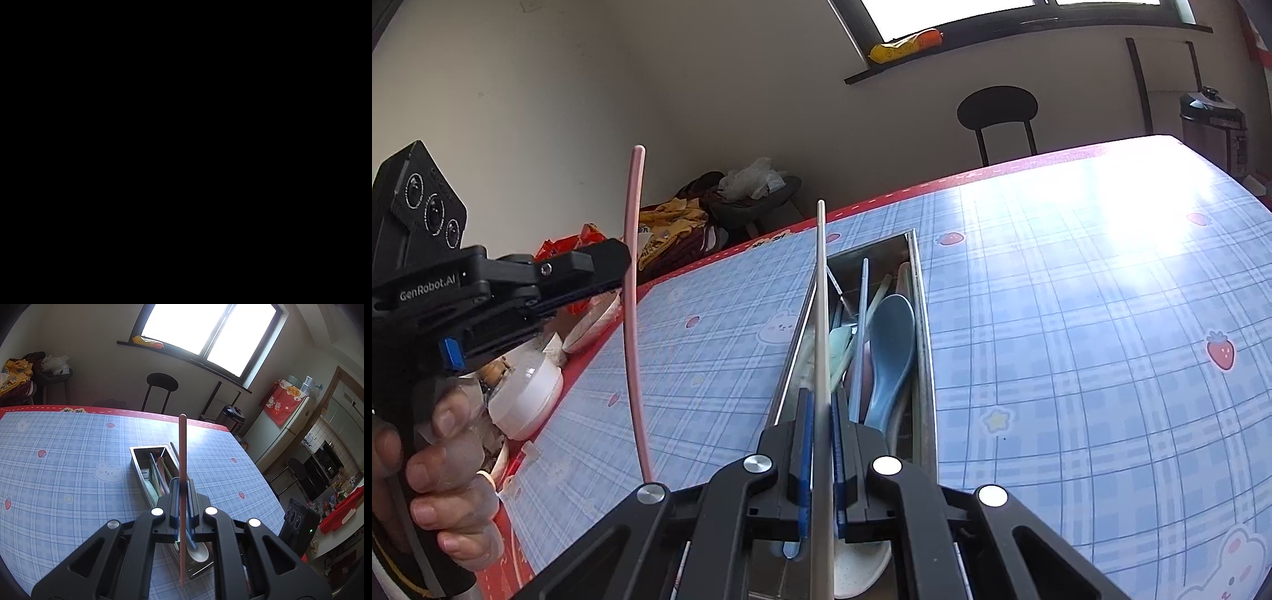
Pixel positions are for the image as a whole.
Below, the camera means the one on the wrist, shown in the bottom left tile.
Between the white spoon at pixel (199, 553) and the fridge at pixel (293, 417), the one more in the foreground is the white spoon.
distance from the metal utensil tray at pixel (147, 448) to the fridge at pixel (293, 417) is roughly one hundred seventy-one centimetres
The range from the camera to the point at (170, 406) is one hundred thirty-three centimetres.
